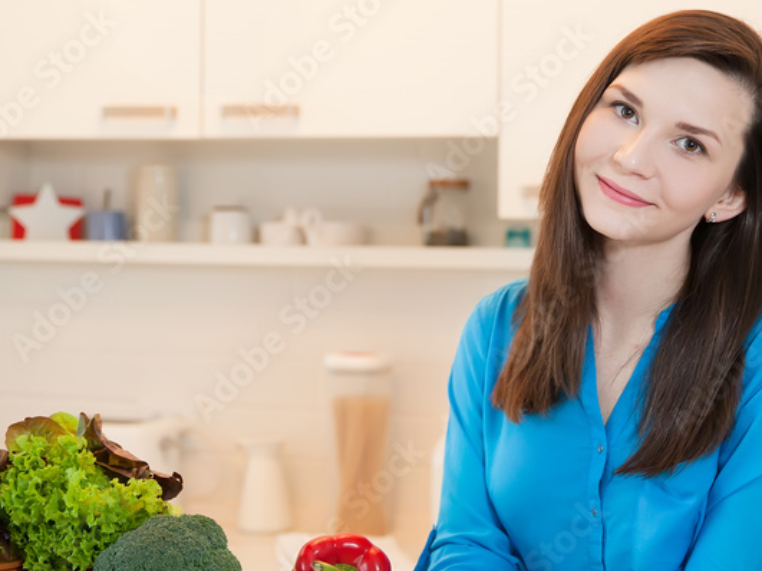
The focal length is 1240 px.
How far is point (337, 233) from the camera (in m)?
2.537
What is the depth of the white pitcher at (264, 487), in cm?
262.9
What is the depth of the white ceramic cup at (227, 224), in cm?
260.0
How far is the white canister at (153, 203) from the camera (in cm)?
268.4
